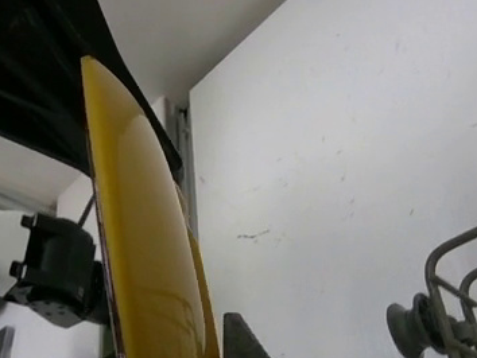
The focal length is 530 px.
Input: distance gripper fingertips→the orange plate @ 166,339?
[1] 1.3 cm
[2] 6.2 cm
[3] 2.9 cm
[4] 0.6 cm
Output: 2
